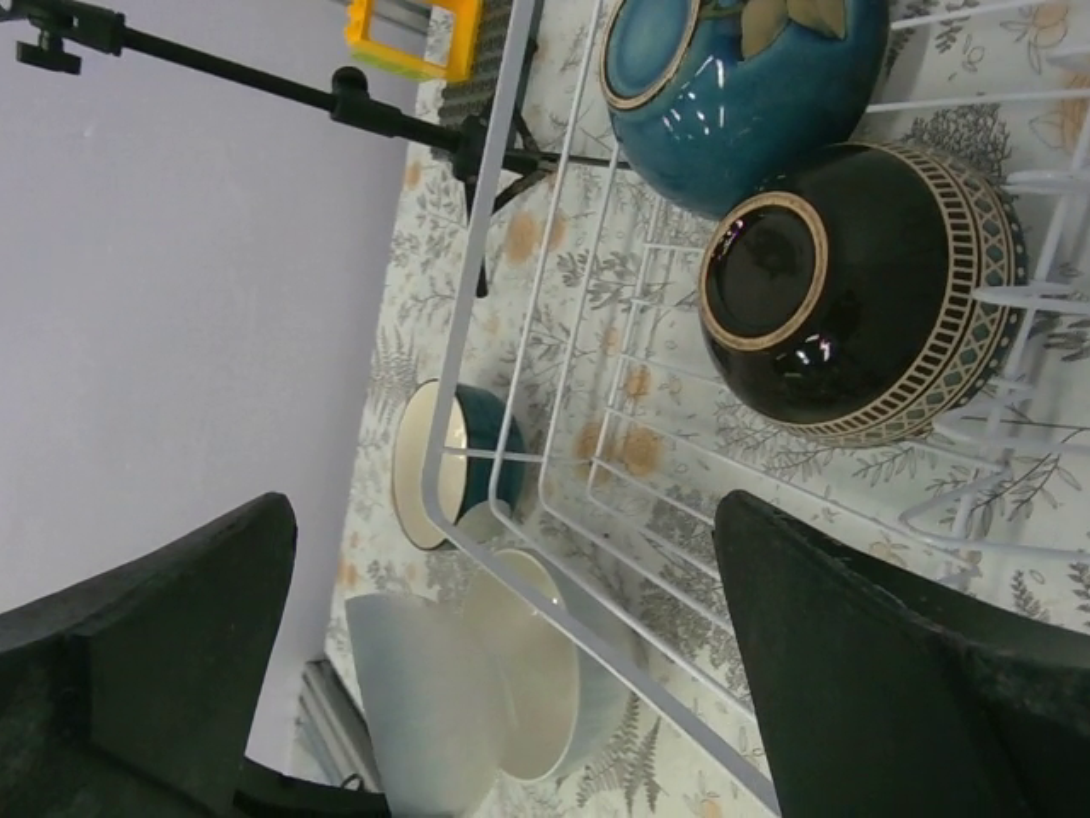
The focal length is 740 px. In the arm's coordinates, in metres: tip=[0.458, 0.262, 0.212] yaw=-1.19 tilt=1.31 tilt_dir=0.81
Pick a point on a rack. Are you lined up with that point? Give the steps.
Rack: at (619, 512)
Spot straight below the gripper: (1000, 530)
Gap right in the image ≈ -0.201 m
Gap up in the image ≈ 0.019 m
Image right, in the arm's axes = (cos(yaw), sin(yaw)) = (cos(-1.19), sin(-1.19)) = (0.372, -0.928)
Image up, in the arm's axes = (-sin(yaw), cos(yaw)) = (0.928, 0.372)
Move = gap right * image right + gap up * image up = -0.201 * (0.372, -0.928) + 0.019 * (0.928, 0.372) = (-0.057, 0.194) m
Target = tip + move = (0.458, 0.262) + (-0.057, 0.194) = (0.401, 0.456) m
Length of the move = sqrt((-0.057)^2 + 0.194^2) = 0.202 m
Lined up (within 0.02 m)? 0.202 >= 0.02, so no
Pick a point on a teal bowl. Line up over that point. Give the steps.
Teal bowl: at (738, 80)
Spot straight below the gripper: (1000, 530)
Gap right in the image ≈ -0.032 m
Gap up in the image ≈ 0.163 m
Image right, in the arm's axes = (cos(yaw), sin(yaw)) = (cos(-1.19), sin(-1.19)) = (0.372, -0.928)
Image up, in the arm's axes = (-sin(yaw), cos(yaw)) = (0.928, 0.372)
Move = gap right * image right + gap up * image up = -0.032 * (0.372, -0.928) + 0.163 * (0.928, 0.372) = (0.139, 0.090) m
Target = tip + move = (0.458, 0.262) + (0.139, 0.090) = (0.597, 0.352) m
Length of the move = sqrt(0.139^2 + 0.090^2) = 0.166 m
Lined up already (within 0.02 m)? 0.166 >= 0.02, so no
